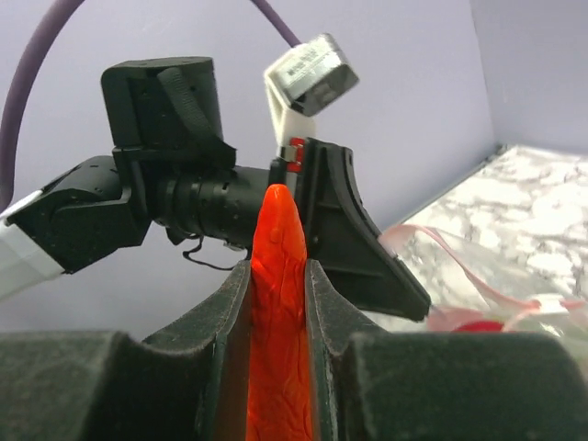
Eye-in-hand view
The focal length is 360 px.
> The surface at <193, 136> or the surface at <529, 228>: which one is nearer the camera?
The surface at <193, 136>, I think.
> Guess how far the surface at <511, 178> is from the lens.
Around 70.3 centimeters.
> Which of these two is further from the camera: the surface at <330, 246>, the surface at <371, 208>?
The surface at <371, 208>, by depth.
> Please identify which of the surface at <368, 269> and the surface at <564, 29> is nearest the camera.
Pretty sure it's the surface at <368, 269>.
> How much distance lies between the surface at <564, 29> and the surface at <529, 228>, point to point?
Approximately 32.7 centimeters.
